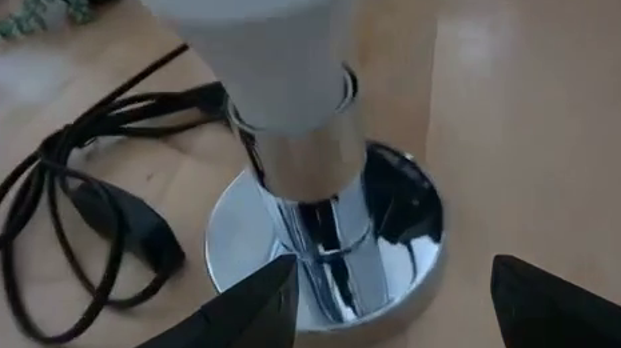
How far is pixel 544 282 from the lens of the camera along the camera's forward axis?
0.081m

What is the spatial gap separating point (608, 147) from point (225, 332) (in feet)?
0.663

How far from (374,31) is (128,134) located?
17.8cm

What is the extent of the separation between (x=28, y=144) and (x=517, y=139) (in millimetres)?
291

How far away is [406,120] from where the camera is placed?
23.6cm

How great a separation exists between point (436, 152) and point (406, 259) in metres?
0.073

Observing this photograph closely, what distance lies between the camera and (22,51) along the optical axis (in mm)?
396

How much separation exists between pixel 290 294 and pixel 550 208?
0.444ft

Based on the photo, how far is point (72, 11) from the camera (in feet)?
1.327

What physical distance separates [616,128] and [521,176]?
0.059 m

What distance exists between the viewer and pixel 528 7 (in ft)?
0.969

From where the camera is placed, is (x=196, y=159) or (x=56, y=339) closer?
(x=56, y=339)

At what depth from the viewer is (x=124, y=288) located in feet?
0.637

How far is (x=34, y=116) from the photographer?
31.3 centimetres

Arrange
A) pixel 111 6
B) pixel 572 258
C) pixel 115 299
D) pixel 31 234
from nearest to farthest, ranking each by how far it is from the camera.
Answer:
pixel 572 258 → pixel 115 299 → pixel 31 234 → pixel 111 6

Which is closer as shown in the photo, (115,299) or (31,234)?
(115,299)

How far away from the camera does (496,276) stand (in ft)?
0.319

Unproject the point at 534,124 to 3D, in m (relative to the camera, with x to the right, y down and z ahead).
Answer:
(0.116, -0.026, 0.213)

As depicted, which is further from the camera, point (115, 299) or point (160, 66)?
point (160, 66)

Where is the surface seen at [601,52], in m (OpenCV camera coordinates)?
(0.173, -0.073, 0.244)

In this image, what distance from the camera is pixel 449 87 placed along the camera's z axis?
24.9 centimetres

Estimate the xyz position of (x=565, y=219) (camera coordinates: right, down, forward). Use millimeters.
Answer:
(107, 19, 170)

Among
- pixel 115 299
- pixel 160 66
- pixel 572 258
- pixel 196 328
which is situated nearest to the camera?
pixel 196 328
